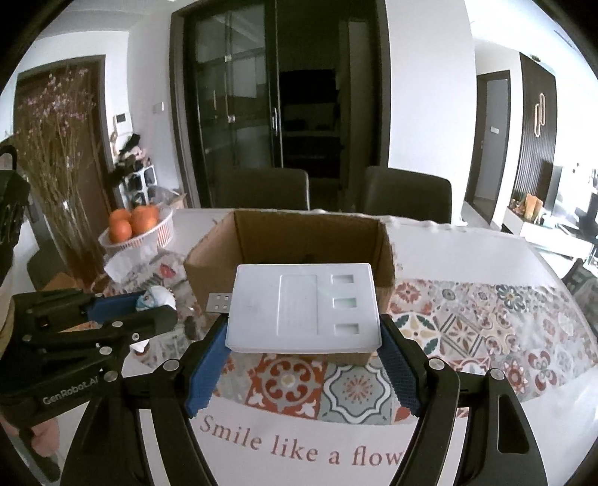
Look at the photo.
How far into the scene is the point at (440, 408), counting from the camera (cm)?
approximately 4.9 cm
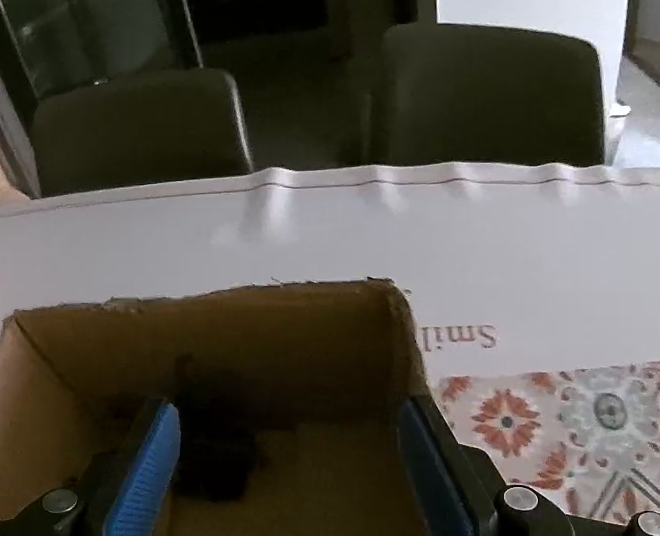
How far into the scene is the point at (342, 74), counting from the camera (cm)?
approximately 156.2 cm
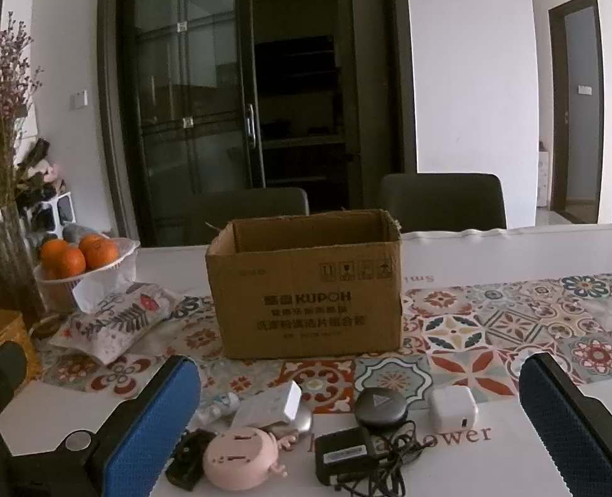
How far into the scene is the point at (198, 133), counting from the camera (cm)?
approximately 185.6 cm
